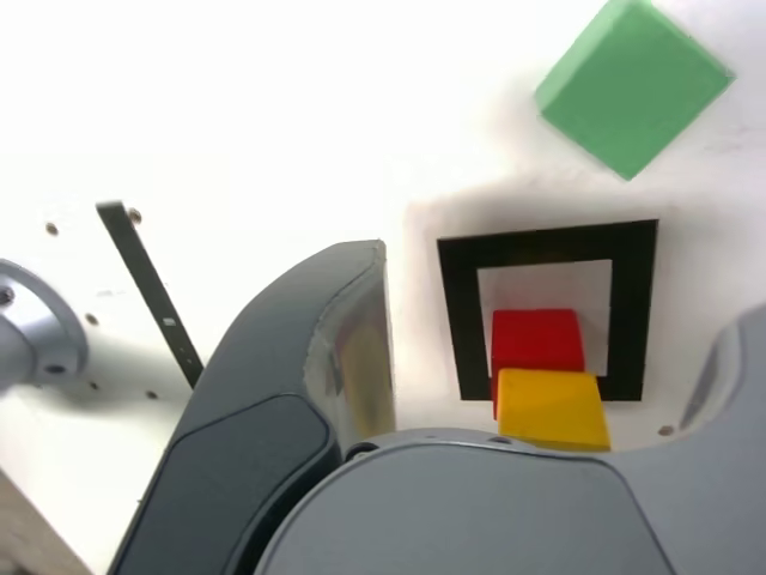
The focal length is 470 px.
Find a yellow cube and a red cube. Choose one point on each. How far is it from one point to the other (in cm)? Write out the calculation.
Yellow cube: pixel (552, 410), depth ≈ 18.7 cm
Red cube: pixel (537, 343), depth ≈ 21.6 cm
Offset in the image plane ≈ 2.4 cm
Depth offset = 21.6 - 18.7 = 2.9 cm
Distance = √(offset in the image plane² + depth offset²) = √(2.4² + 2.9²) = 3.8 cm
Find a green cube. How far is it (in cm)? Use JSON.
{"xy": [631, 85], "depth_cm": 14.3}
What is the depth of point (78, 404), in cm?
37.5
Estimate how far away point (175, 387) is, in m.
0.334
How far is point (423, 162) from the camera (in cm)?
21.1
